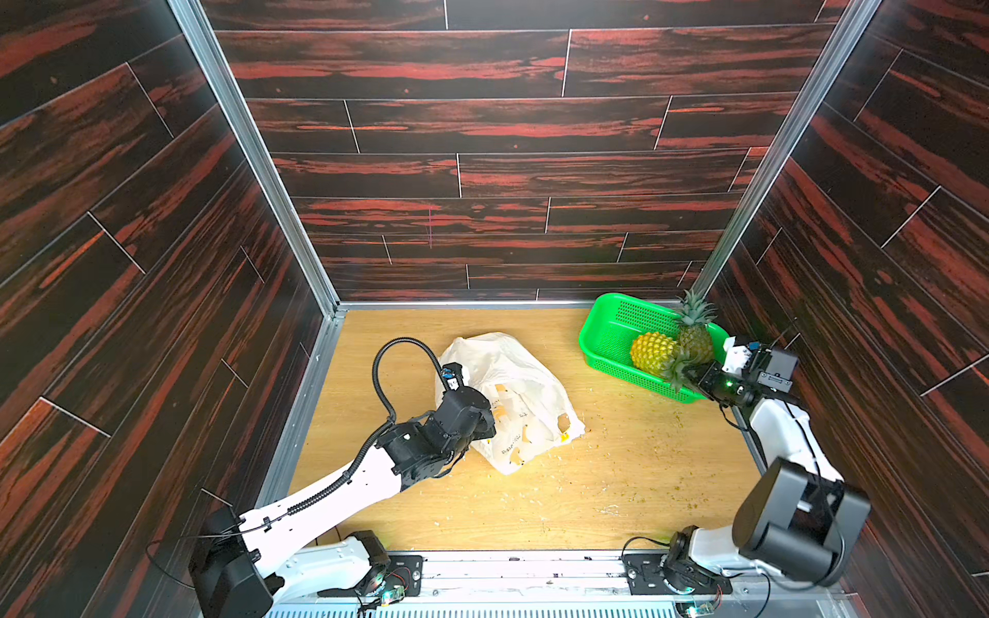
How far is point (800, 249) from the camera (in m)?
0.822
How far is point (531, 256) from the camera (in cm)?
111.6
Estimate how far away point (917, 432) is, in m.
0.598
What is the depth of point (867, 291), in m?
0.672
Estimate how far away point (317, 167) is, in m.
0.906
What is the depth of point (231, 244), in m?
0.803
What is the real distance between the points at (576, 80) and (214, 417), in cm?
98.8
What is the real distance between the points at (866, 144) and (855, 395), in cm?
45.0
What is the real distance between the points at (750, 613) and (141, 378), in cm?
114.1
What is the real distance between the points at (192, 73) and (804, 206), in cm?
126.1
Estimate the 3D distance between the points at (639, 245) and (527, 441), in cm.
63.9
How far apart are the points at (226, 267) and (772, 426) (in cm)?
103.1
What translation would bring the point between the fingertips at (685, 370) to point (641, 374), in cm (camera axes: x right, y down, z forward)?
-7.2, 1.6, 8.0
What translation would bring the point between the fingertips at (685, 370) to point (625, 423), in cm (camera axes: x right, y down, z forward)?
-10.7, 14.3, 9.6
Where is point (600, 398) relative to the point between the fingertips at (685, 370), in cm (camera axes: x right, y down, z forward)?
-15.6, 8.6, 14.7
